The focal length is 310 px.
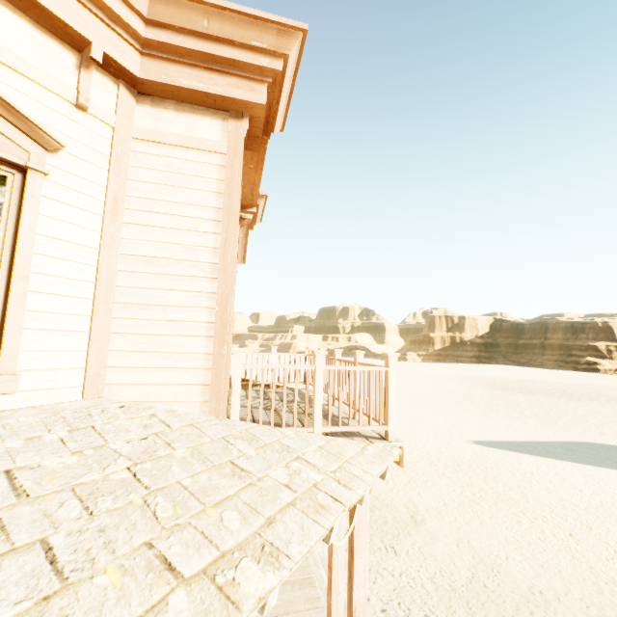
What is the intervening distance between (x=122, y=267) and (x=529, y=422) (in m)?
24.7

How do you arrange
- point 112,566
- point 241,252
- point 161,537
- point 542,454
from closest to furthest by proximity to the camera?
point 112,566, point 161,537, point 241,252, point 542,454

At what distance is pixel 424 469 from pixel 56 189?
13209 mm

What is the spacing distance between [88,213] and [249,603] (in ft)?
10.7

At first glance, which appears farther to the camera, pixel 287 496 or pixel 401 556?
pixel 401 556

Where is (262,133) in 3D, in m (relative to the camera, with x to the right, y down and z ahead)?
(-0.64, -2.45, 4.33)

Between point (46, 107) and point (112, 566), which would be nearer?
point (112, 566)

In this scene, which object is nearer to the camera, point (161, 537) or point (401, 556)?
point (161, 537)

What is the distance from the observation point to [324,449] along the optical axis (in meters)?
3.12

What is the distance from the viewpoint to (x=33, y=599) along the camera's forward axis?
124 centimetres

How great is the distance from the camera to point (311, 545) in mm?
1867

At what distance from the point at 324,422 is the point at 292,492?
7.24ft

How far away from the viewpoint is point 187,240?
332cm

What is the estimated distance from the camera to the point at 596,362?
225 feet

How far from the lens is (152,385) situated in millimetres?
3100

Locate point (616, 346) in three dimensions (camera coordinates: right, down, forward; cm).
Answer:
(7039, 870, 7050)

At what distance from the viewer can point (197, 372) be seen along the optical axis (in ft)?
10.5

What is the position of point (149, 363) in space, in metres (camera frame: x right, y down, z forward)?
(-1.60, 0.56, 3.11)

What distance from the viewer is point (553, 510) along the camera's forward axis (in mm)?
9000

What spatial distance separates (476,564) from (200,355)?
25.2ft

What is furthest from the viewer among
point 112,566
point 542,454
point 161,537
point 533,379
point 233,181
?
point 533,379

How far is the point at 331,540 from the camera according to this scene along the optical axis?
89.0 inches

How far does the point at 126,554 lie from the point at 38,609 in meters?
0.35
